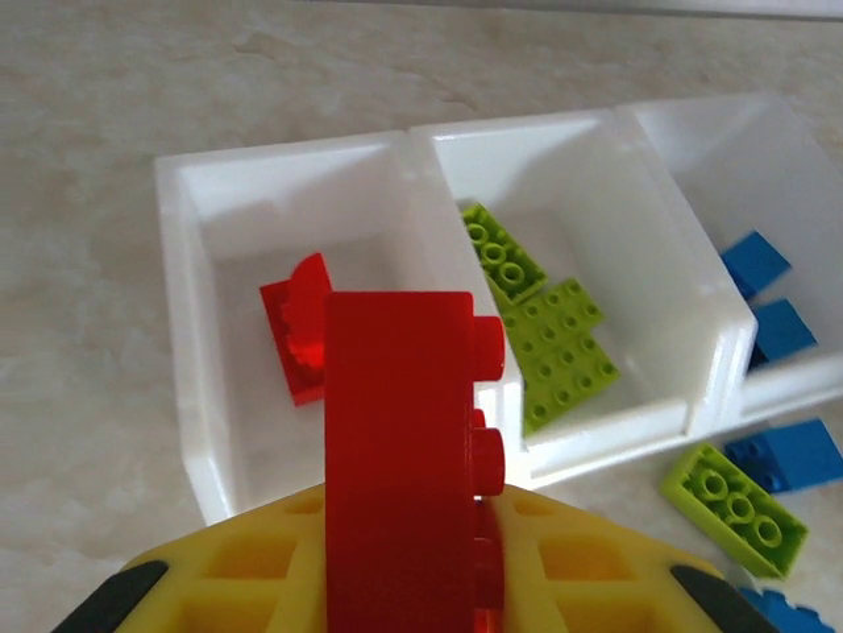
**Question:** If I tell a helper to swap the small blue lego at (754,263) with the red lego at (414,554), in which direction would they carry the small blue lego at (754,263) across the image, right or left?
**Answer:** Left.

**Question:** Someone says the lime green lego at (706,487) is farther from the camera than the red lego at (414,554). Are they right?
**Answer:** Yes.

**Question:** First claim: the red lego at (414,554) is not nearer the camera than the small blue lego at (754,263). Second claim: the small blue lego at (754,263) is not nearer the camera than the red lego at (414,554). Which is mistaken, the first claim or the second claim?
**Answer:** The first claim.

**Question:** Which side of the small blue lego at (754,263) is the inner side, facing the red lego at (414,554), in the image, left or right?
**Answer:** Left.

**Question:** If you crop this photo a little at a time from the top edge, which of the lime green lego at (706,487) or the small blue lego at (754,263) gets cut off first?
**Answer:** The small blue lego.

**Question:** For a loop over y counting up from 0 in top-left-origin pixel coordinates, which is reached first, the small blue lego at (754,263) or the larger blue lego at (797,455)?
**Answer:** The small blue lego.

